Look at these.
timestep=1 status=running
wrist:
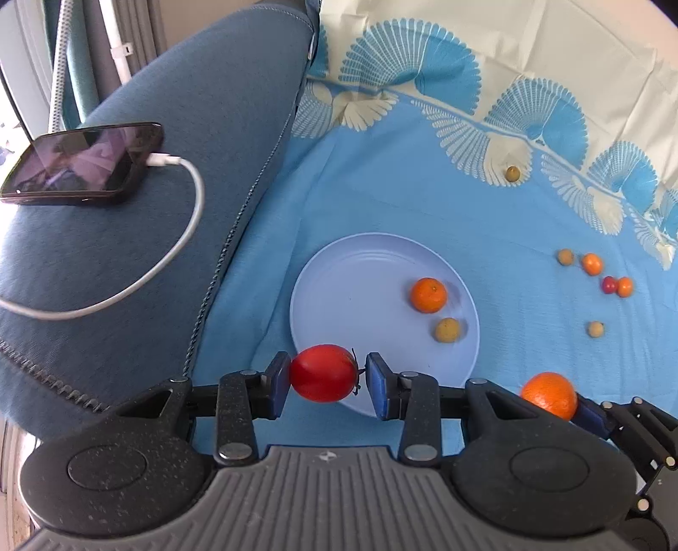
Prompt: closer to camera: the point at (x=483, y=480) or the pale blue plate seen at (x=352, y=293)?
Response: the point at (x=483, y=480)

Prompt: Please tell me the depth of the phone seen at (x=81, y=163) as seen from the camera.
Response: approx. 15.7 centimetres

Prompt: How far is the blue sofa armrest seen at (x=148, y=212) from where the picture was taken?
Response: approx. 17.5 centimetres

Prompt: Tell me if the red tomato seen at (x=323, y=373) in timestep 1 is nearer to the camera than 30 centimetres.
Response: yes

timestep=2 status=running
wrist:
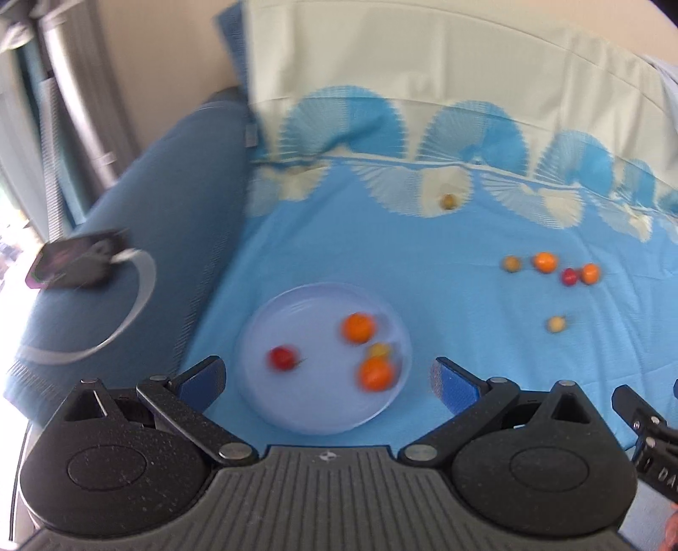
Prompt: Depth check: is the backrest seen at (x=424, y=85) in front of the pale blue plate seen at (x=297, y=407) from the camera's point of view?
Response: no

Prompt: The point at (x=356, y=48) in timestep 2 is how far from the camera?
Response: approx. 47.4 centimetres

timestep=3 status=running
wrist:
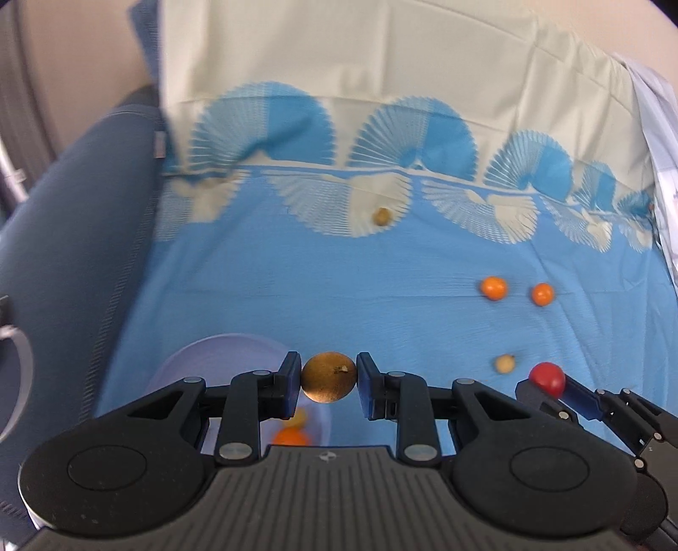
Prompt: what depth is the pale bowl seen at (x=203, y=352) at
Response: approx. 32.1 centimetres

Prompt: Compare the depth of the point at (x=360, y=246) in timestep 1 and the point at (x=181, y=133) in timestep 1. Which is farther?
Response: the point at (x=360, y=246) in timestep 1

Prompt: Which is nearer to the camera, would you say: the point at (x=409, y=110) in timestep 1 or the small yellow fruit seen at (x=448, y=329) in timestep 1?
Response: the small yellow fruit seen at (x=448, y=329) in timestep 1

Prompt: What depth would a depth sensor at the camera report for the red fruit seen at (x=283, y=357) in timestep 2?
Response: approx. 34.1 centimetres

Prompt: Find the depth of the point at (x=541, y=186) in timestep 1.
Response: approx. 46.1 centimetres

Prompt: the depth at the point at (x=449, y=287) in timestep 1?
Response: approx. 32.4 centimetres

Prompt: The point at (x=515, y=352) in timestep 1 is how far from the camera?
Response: approx. 31.7 centimetres

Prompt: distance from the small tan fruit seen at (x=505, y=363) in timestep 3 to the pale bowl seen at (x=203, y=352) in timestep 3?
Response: approx. 35.9 centimetres

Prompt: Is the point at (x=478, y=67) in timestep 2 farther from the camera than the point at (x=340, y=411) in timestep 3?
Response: yes

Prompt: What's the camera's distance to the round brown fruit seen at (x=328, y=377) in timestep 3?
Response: approx. 13.0 centimetres

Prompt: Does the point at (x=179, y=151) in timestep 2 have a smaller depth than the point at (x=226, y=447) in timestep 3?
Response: no

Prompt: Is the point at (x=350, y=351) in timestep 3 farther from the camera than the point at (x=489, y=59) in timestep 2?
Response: no

